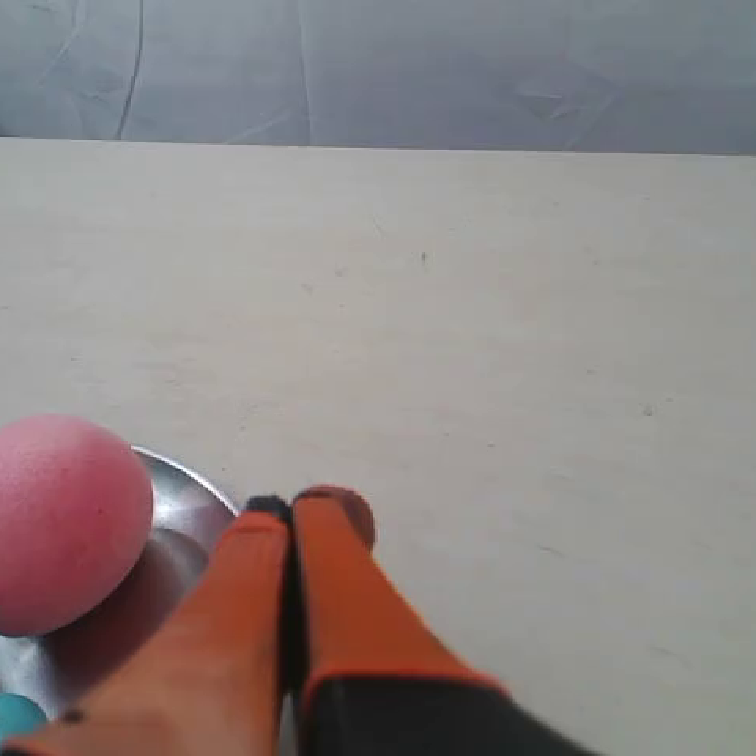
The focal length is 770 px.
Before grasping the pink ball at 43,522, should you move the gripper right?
No
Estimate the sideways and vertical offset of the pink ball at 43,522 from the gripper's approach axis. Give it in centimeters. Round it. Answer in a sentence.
You'd move 9 cm to the left and 8 cm down.
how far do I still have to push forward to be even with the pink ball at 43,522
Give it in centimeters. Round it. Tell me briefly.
Roughly 13 cm ahead of the tips.
